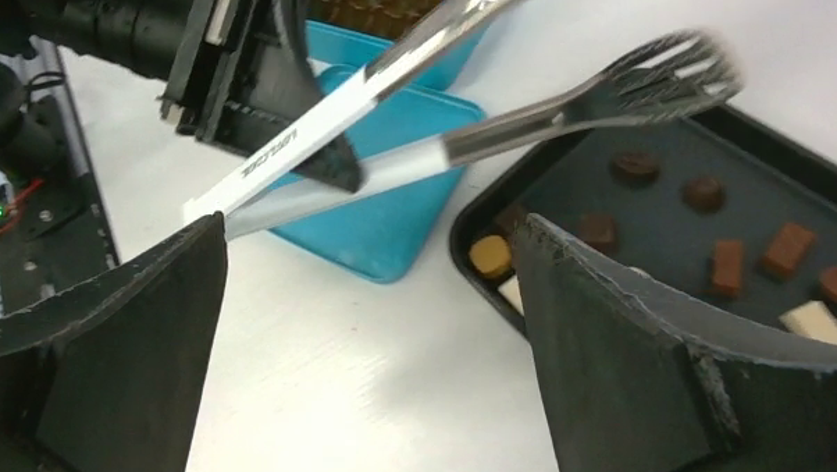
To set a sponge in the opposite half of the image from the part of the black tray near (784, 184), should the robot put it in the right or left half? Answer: left
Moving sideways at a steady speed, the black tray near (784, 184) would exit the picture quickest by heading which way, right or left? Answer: right
